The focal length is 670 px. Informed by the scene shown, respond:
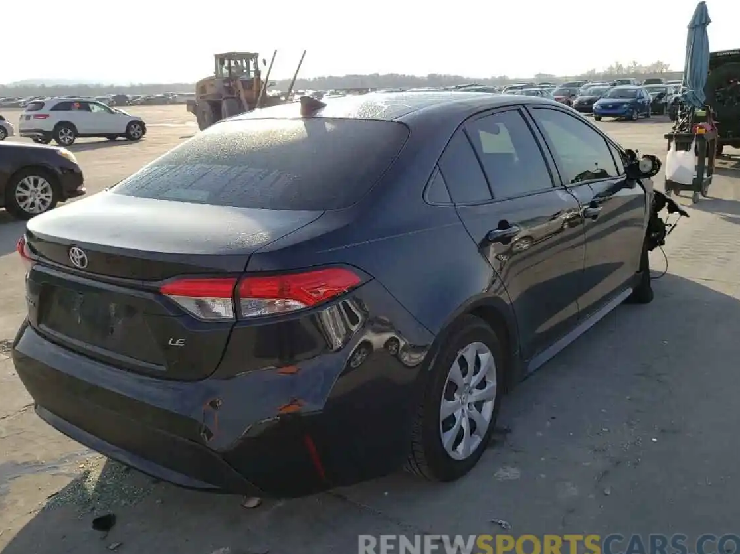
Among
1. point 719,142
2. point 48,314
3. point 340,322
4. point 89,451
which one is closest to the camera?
point 340,322

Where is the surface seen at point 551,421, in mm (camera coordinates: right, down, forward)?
(965, 769, 3559)

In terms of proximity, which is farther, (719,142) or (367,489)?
(719,142)

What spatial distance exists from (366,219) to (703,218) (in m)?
7.28

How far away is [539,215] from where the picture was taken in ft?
11.2

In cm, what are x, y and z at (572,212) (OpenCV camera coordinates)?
(113, -36, 374)

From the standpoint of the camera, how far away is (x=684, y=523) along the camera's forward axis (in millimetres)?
2725

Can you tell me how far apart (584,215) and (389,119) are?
1442mm

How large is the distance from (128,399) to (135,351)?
17cm

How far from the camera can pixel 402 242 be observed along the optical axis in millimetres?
2590

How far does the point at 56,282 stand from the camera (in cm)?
267

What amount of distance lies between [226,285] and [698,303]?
4.34 metres

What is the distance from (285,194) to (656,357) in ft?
9.27

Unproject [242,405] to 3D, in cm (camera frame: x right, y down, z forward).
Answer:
(-43, 43, 225)

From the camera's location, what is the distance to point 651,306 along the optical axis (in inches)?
206

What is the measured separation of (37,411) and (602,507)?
8.16ft

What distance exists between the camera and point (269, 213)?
8.46 feet

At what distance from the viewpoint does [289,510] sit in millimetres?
2881

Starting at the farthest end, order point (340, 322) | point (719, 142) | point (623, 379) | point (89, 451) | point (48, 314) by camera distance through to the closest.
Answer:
point (719, 142), point (623, 379), point (89, 451), point (48, 314), point (340, 322)

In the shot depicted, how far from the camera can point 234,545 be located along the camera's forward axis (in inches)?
105

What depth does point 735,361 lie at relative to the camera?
13.8 ft

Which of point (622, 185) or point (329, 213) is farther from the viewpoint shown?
point (622, 185)
